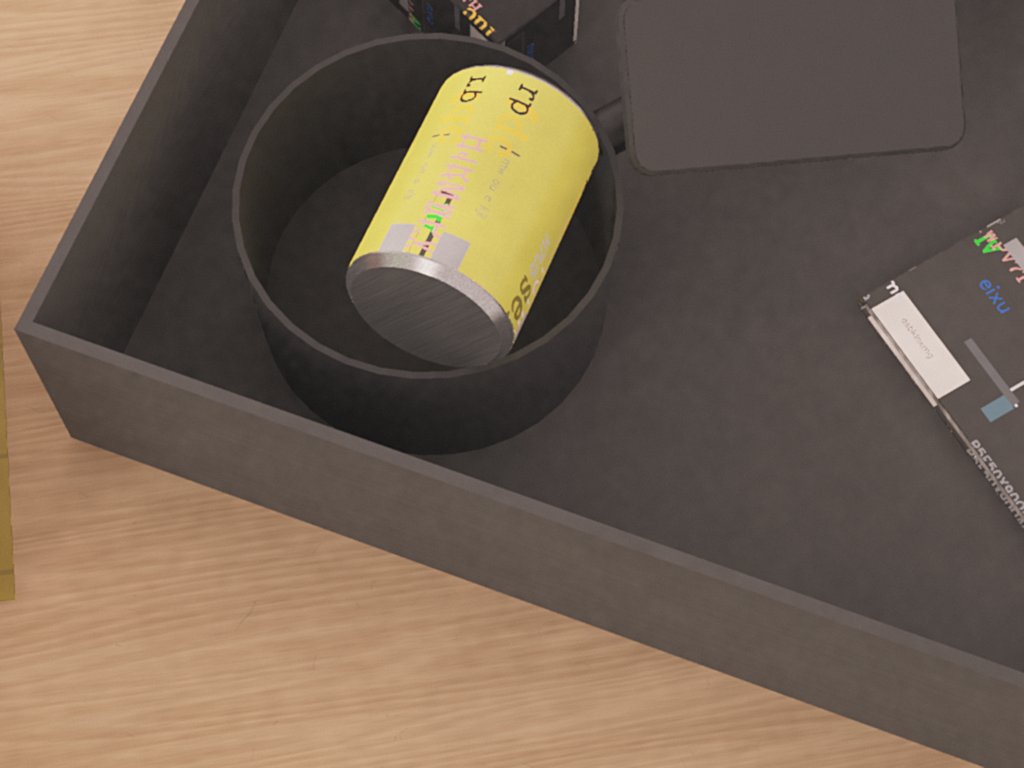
At what distance from the camera does the can seen at (474, 216) appear in cm? Number only. -> 78.9
Is the spot at pixel (317, 141) nearer than 200 centimeters to the camera or not? Write 1 for yes and 0 for no. -> 1
Distance between the can seen at (474, 216) and the spot at pixel (550, 604) please
Use cm. Number only. -> 19.1
What is the depth value of the spot at pixel (730, 101) in cm? Number only. -> 85.4
how about the spot at pixel (737, 416), is it farther than 60 centimeters from the camera
Write 1 for yes and 0 for no. -> 1
